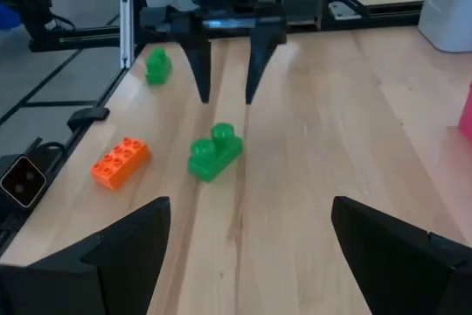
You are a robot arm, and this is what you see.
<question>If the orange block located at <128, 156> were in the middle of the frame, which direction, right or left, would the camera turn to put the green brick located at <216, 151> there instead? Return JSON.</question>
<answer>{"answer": "right"}</answer>
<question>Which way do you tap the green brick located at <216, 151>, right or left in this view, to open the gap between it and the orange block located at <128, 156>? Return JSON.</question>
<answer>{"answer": "right"}</answer>
